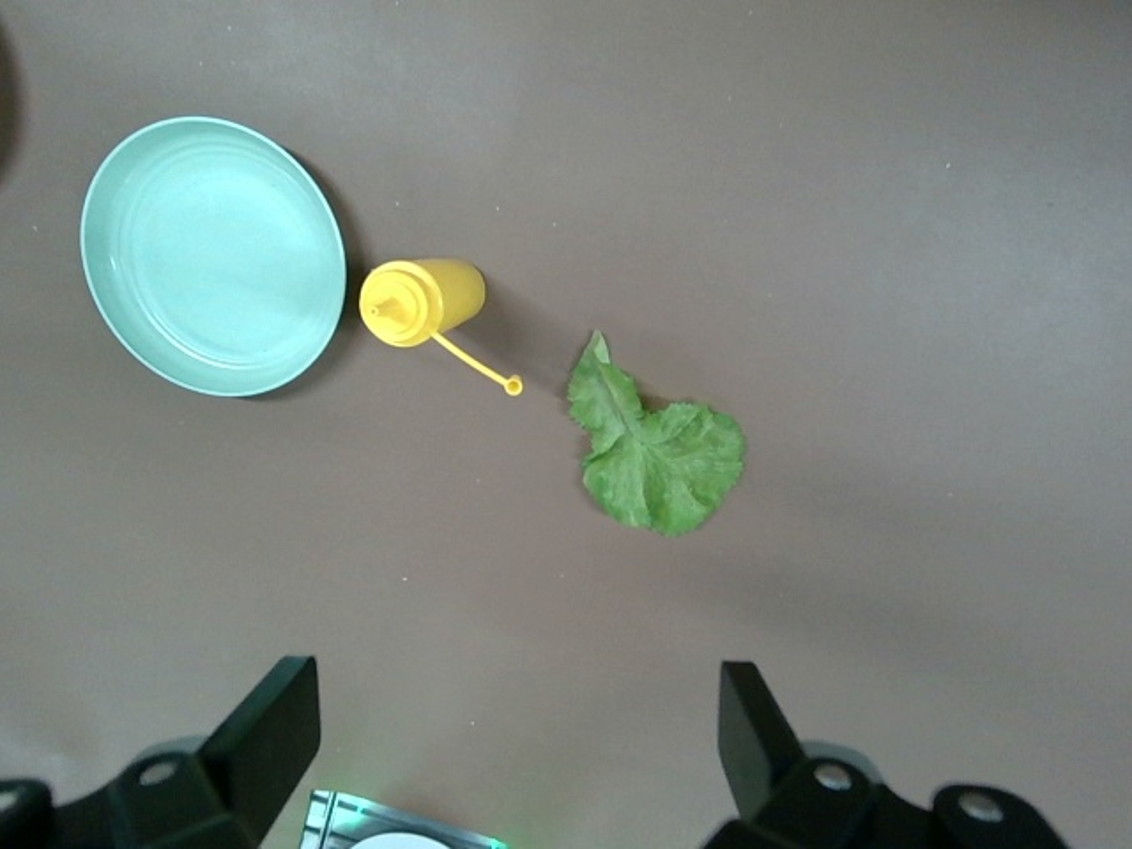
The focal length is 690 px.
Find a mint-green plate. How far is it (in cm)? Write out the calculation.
Location: (214, 257)
Edges: (110, 154), (314, 358)
Size in pixels = sqrt((314 - 110)^2 + (358 - 154)^2) = 288 px
Physical size ≈ 19.8 cm
Depth = focal length * physical size / size in pixels = 690 * 19.8 / 288 = 47.4 cm
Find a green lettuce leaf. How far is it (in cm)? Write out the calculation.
Location: (658, 469)
Edges: (570, 401), (722, 499)
Size in pixels = sqrt((722 - 570)^2 + (499 - 401)^2) = 181 px
Physical size ≈ 14.2 cm
Depth = focal length * physical size / size in pixels = 690 * 14.2 / 181 = 54.1 cm
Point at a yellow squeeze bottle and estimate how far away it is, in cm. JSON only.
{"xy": [418, 299], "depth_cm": 37.0}
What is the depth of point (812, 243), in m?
0.491
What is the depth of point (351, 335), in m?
0.530
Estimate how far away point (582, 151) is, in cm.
48.4
